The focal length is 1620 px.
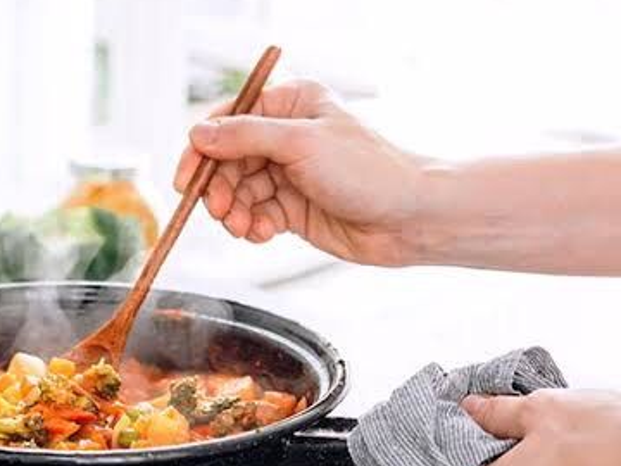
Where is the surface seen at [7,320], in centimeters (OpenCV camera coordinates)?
(-22, 6, 120)

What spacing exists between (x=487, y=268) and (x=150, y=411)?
0.35 m

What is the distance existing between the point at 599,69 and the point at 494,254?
3.02ft

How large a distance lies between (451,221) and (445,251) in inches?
1.2

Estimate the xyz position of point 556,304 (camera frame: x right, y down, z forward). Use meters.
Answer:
(0.28, 0.08, 1.84)

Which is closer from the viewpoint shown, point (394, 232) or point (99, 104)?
point (394, 232)

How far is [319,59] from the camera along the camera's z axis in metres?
2.53

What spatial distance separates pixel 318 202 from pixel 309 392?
0.66 feet

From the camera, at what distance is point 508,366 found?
1.02m

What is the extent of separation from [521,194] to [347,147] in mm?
138

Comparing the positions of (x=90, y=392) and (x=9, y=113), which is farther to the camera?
(x=9, y=113)

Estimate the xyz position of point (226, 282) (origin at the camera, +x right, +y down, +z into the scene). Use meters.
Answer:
(-0.09, 0.05, 1.66)

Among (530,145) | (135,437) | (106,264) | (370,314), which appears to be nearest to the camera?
(135,437)

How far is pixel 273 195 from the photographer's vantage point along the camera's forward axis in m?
1.34

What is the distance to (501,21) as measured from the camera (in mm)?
2181

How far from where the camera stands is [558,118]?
2.21 metres

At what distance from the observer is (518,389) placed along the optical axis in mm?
1029

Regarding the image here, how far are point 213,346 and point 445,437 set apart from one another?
0.99 feet

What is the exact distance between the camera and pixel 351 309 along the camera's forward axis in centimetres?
177

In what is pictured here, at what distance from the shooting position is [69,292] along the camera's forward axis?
1210 mm

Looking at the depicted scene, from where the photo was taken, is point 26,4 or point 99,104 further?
point 99,104

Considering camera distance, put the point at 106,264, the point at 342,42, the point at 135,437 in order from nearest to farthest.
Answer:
the point at 135,437 → the point at 106,264 → the point at 342,42

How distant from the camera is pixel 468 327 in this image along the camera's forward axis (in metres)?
1.71
